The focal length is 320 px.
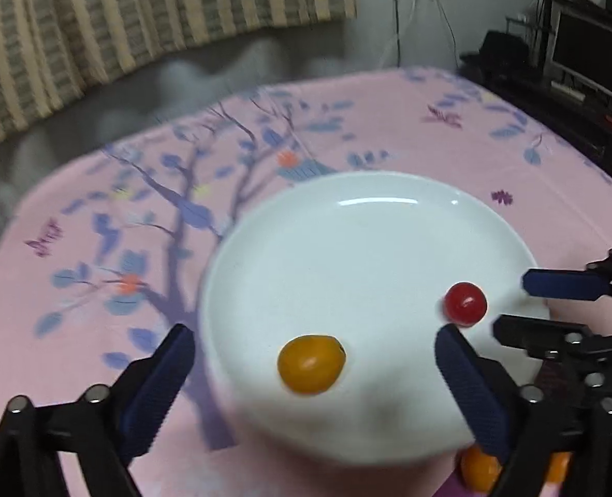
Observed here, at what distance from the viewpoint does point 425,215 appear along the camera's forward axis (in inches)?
11.19

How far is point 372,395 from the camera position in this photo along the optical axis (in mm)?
187

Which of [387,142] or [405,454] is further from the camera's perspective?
[387,142]

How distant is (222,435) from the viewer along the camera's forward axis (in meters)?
0.18

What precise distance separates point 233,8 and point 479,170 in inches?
30.17

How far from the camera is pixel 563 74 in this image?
898mm

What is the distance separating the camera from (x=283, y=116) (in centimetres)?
44.5

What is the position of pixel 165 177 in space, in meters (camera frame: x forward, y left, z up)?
(0.377, 0.182, 0.091)

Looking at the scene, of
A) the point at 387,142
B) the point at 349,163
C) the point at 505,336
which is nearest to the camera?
the point at 505,336

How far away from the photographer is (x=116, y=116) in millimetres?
779

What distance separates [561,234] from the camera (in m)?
0.25

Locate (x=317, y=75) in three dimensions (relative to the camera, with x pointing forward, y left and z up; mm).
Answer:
(943, -36, 571)

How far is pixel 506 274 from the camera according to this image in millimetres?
224

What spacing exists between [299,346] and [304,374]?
0.056 ft

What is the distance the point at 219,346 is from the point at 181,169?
272 mm

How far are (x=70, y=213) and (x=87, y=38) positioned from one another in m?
0.49

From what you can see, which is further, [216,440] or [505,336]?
[216,440]

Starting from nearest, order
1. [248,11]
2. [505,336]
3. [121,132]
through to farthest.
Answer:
[505,336], [248,11], [121,132]

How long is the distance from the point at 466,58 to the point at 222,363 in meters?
1.30

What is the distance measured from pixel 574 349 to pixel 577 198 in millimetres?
302

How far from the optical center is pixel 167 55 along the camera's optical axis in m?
0.73

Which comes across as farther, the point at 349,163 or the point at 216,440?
the point at 349,163

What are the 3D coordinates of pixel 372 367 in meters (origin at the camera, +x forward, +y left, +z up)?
(0.201, -0.044, -0.080)
